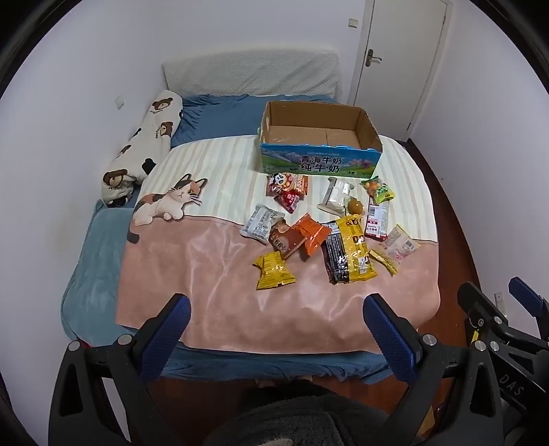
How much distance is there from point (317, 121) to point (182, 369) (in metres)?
0.980

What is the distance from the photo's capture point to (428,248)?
1.526ft

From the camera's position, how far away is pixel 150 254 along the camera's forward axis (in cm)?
47.2

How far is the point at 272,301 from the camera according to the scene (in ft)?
1.398

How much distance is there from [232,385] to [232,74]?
226.9 cm

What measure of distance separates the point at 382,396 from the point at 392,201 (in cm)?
117.4

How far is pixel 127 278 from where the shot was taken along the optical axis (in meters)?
0.451

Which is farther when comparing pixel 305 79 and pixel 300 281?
pixel 305 79

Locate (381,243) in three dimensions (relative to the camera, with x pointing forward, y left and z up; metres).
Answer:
(0.481, -0.262, -0.029)

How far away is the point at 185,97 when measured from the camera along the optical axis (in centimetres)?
147.7

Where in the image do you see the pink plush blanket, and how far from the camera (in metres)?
[213,274], 0.459 metres

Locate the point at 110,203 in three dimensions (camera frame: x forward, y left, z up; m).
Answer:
(0.854, 0.892, 0.152)

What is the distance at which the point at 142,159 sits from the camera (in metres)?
0.971

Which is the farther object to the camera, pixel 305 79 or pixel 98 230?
pixel 305 79

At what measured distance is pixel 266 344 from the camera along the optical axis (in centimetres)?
39.9

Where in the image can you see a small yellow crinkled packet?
(275, 271)

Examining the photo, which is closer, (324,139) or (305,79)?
(324,139)

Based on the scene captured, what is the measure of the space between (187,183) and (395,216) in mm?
590

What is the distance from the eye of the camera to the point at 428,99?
1495 millimetres

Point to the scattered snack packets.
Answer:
[321, 229]
